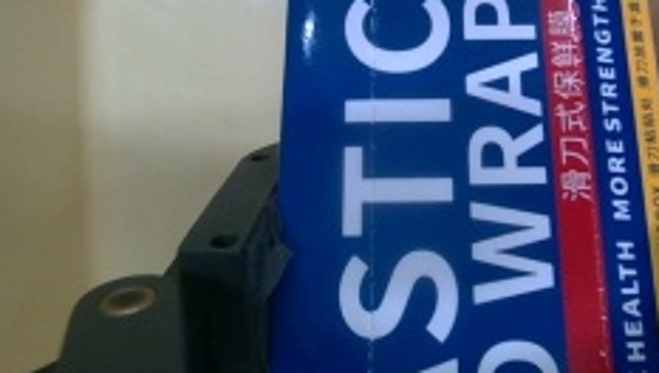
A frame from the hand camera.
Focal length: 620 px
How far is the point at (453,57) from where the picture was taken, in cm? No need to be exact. I'd say 8 cm.
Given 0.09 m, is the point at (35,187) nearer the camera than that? no
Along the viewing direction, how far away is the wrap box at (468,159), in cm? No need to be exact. Roughly 8 cm.
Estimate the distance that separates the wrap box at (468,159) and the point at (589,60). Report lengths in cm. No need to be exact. 2 cm
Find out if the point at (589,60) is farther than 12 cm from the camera no
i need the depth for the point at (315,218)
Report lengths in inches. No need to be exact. Around 3 in.
